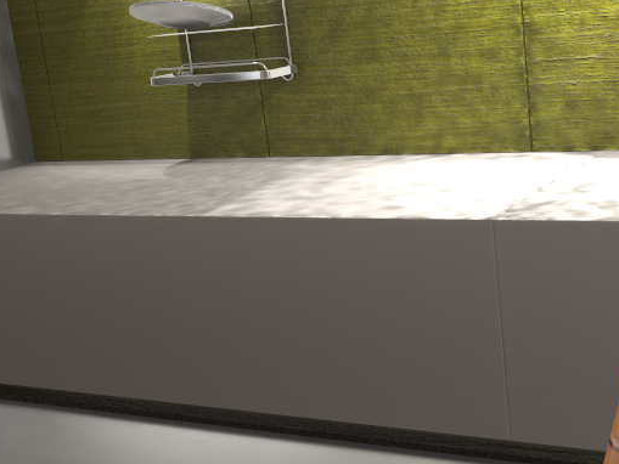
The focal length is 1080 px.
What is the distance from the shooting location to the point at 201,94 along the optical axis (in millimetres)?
2082

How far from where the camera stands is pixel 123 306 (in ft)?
5.52

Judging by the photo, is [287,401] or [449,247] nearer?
[449,247]

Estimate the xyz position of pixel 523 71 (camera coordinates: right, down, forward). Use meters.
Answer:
(0.35, -0.26, 1.73)

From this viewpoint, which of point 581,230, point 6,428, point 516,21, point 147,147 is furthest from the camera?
point 147,147

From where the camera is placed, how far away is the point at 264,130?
2028 millimetres

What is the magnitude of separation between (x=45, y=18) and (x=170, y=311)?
88 cm

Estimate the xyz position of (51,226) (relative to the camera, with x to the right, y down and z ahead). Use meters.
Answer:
(-0.40, -0.01, 1.72)

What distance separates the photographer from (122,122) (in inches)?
86.8

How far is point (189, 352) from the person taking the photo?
1636 millimetres

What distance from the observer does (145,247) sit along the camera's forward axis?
5.34ft

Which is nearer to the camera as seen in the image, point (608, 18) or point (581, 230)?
point (581, 230)

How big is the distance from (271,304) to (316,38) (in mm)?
595

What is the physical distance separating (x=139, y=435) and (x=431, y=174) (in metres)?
1.07

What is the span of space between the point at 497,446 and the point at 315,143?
4.69ft

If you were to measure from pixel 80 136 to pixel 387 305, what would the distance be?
3.47 ft

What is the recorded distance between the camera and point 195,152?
213 centimetres

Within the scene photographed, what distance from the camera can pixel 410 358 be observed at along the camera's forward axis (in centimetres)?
143

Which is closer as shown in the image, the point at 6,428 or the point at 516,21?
the point at 6,428

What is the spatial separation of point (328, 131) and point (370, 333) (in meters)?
0.59

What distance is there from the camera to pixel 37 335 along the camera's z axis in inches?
70.8

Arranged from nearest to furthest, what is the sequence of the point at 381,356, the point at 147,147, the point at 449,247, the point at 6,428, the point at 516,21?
the point at 6,428
the point at 449,247
the point at 381,356
the point at 516,21
the point at 147,147

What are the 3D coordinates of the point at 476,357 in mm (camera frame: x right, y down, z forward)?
(215, 163, 1380)
